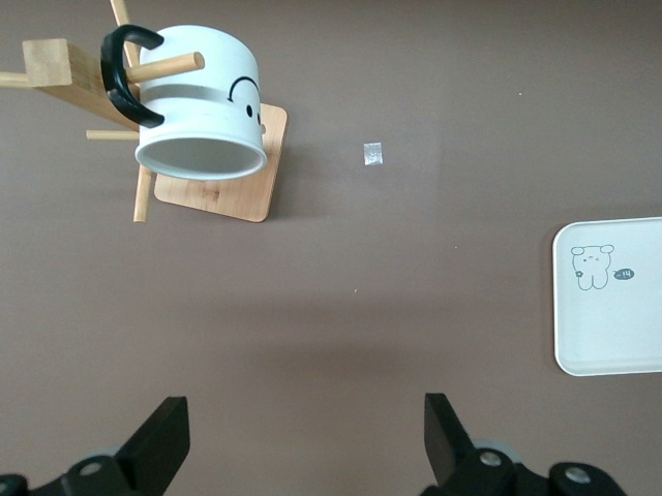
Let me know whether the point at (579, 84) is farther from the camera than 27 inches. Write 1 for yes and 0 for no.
0

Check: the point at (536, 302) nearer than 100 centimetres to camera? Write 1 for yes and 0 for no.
1

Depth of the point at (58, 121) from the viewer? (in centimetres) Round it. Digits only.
57

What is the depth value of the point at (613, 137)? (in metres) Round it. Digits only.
0.55

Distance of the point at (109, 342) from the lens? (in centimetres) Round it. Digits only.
59

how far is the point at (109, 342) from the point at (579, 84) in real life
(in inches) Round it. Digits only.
30

